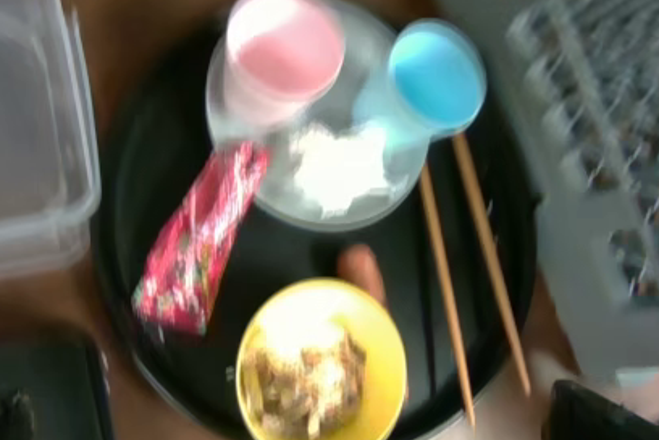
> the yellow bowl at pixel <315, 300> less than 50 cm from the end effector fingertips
Yes
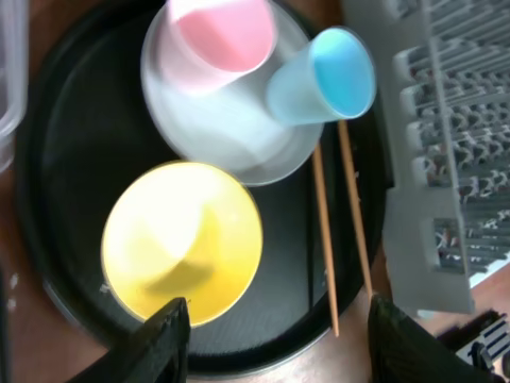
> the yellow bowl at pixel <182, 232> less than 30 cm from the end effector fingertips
Yes
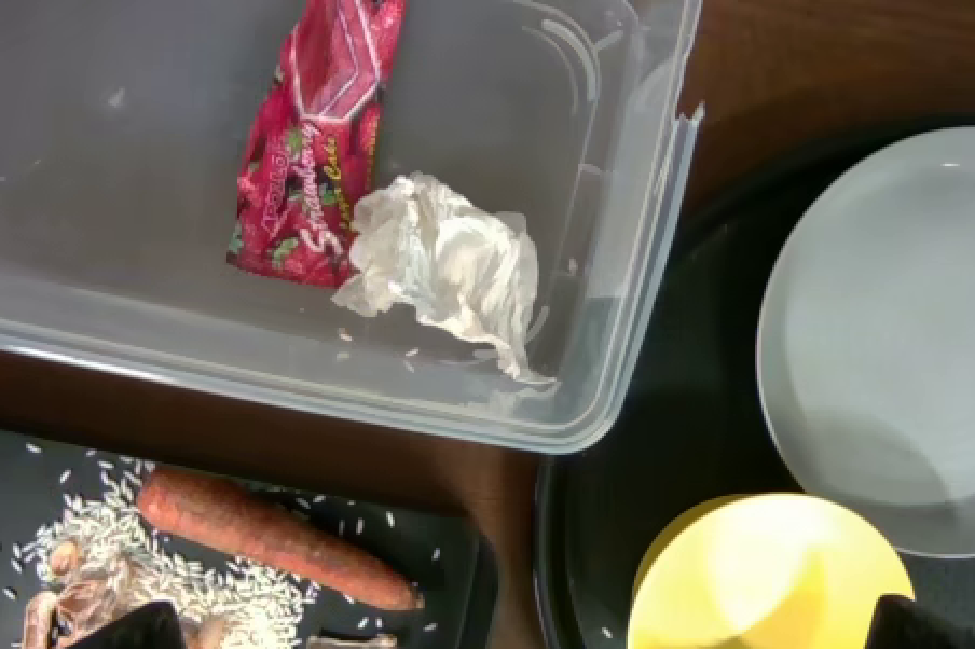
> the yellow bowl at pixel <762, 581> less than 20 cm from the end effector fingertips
No
